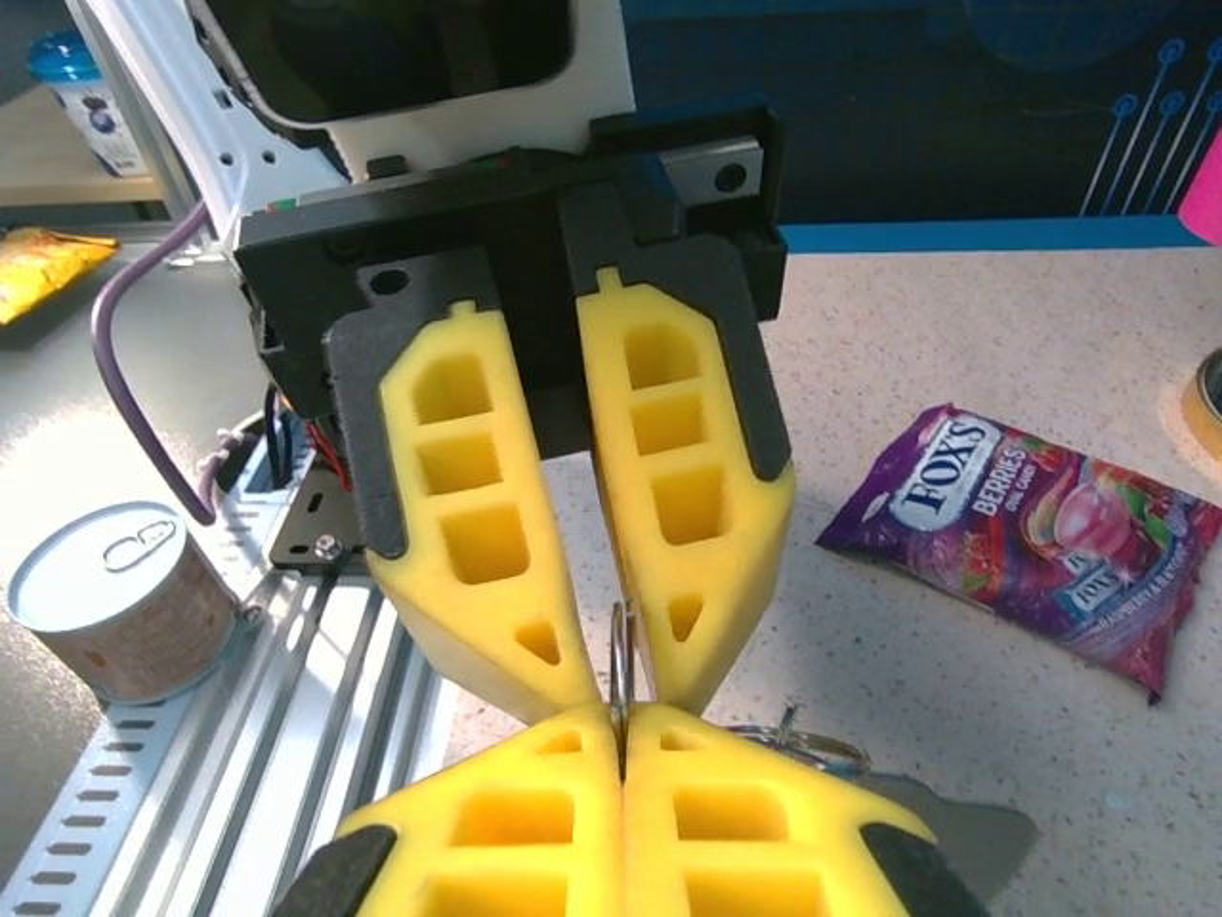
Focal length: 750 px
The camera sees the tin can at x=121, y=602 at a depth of 31.4 cm.
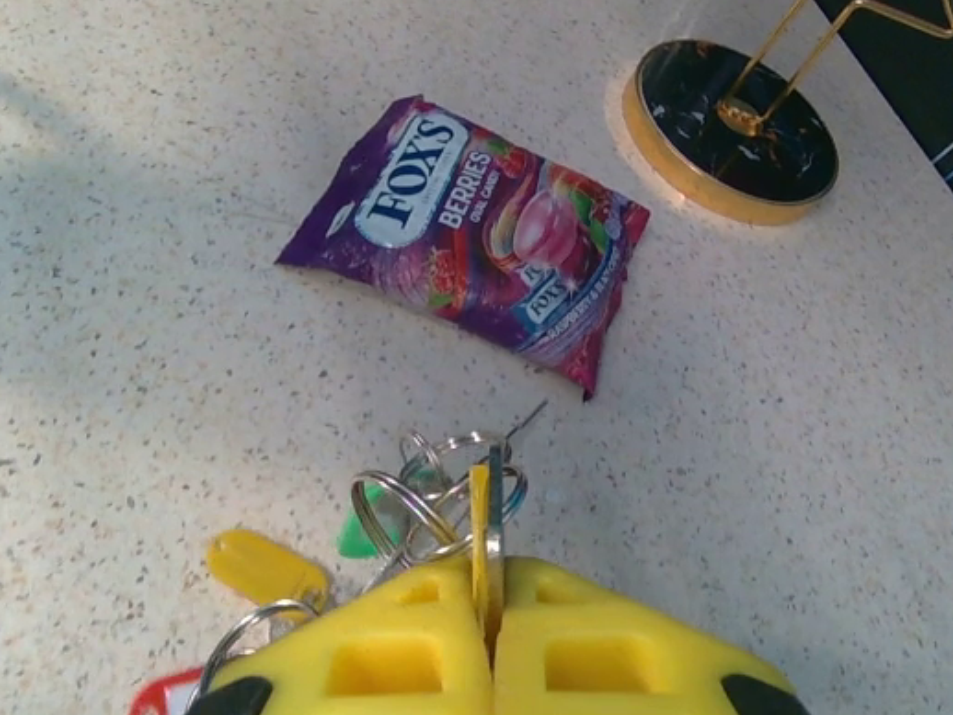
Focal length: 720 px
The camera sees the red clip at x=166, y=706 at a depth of 24.2 cm.
